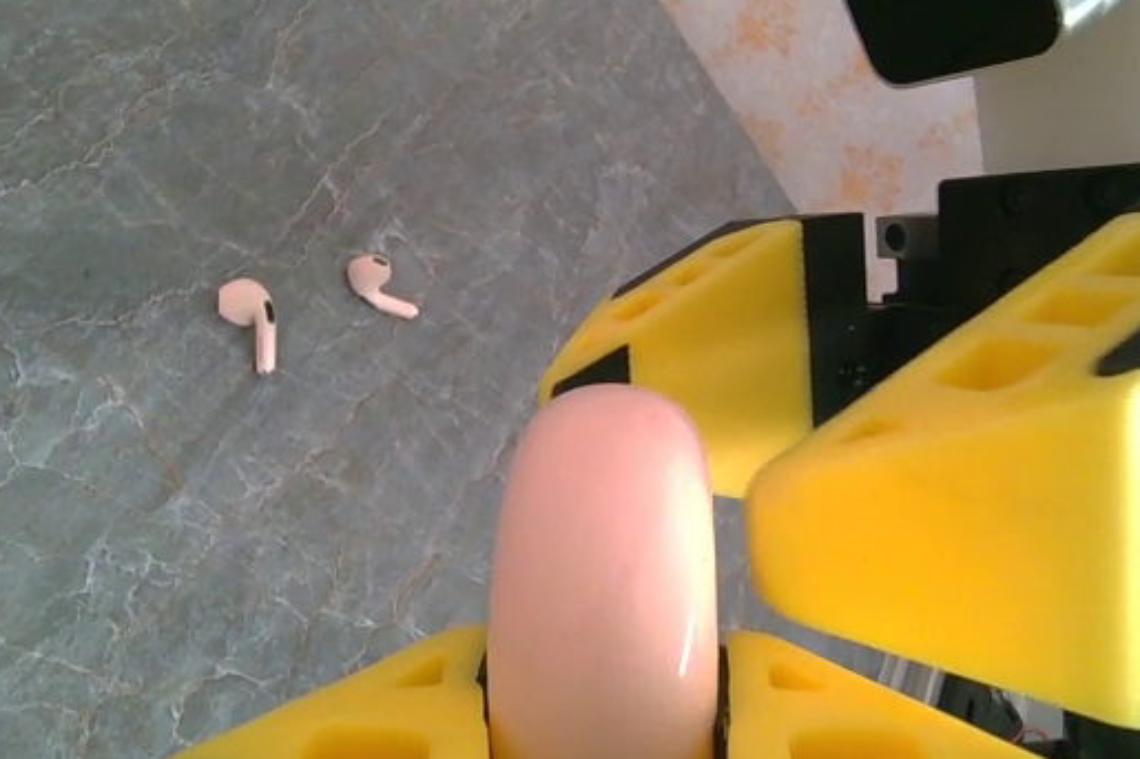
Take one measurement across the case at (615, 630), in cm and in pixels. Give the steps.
Actual span: about 1.9 cm
Edges: (488, 630), (718, 630)
Span in the image = 718 - 488 = 230 px
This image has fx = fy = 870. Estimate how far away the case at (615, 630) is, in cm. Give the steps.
Depth = focal length * actual span / span in the image = 870 * 1.9 / 230 = 7.2 cm
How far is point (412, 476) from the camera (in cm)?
32.0
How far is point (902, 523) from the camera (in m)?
0.083
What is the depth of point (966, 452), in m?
0.080
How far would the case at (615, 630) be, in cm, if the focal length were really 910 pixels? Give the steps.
Depth = focal length * actual span / span in the image = 910 * 1.9 / 230 = 7.5 cm
